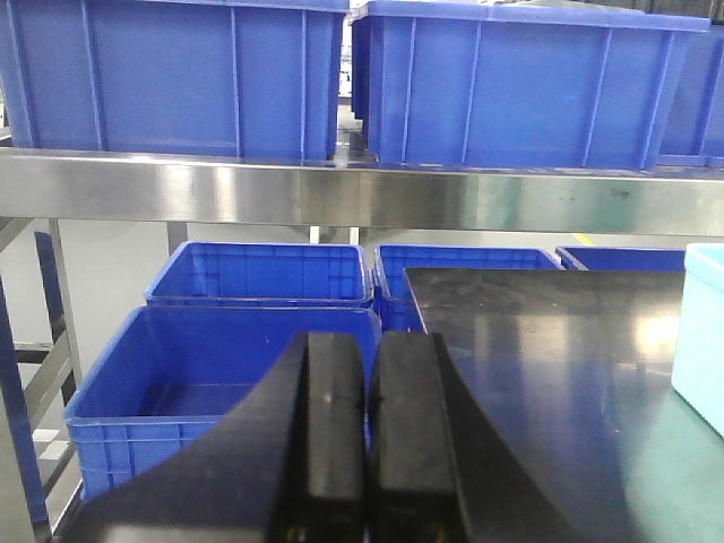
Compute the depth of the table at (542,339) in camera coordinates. Estimated at 45 centimetres.
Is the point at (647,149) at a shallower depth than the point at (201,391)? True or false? True.
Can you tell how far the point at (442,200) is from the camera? 55 centimetres from the camera.
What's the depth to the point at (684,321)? Roughly 36 centimetres from the viewpoint.
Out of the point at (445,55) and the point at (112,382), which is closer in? The point at (445,55) is nearer.
